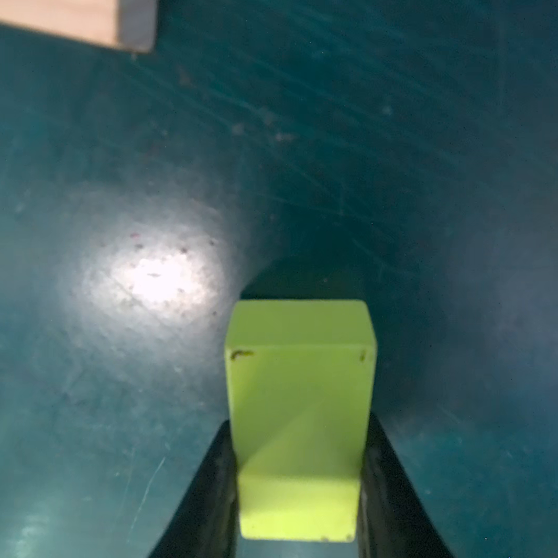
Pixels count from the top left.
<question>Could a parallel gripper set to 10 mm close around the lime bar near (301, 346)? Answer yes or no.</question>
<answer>No</answer>
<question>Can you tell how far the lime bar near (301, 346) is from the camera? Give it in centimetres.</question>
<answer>It's 6.8 cm away.</answer>
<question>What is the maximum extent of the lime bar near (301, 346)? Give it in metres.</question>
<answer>That's around 0.060 m.</answer>
